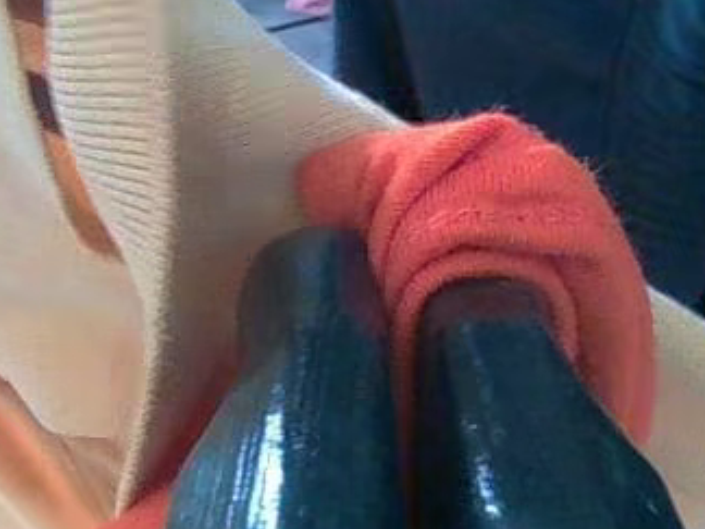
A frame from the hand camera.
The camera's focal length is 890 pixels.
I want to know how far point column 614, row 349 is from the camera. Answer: 8.7 centimetres
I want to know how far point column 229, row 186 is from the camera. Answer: 9.8 centimetres
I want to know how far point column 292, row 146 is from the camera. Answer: 9.9 centimetres
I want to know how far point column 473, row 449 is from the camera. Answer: 6.4 centimetres
